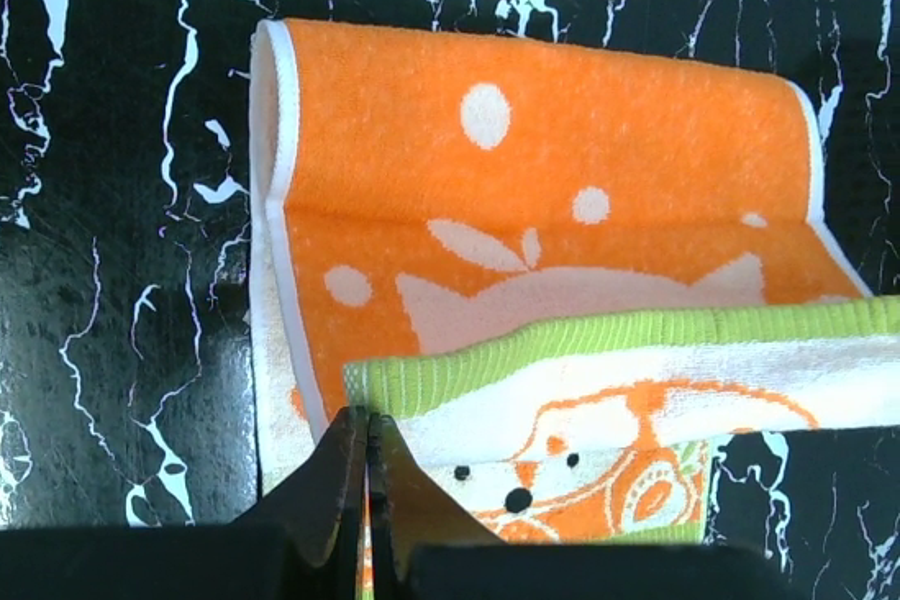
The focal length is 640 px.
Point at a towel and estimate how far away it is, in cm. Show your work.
Location: (559, 256)
Endpoints: (251, 281), (859, 281)
Apparent span = 859 − 251 = 608 px
Actual span ≈ 24.7 cm
Depth = focal length × actual span / apparent span = 640 × 24.7 / 608 = 26.0 cm
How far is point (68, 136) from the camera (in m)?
0.215
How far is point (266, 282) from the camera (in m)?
0.245
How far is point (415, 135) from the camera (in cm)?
22.8
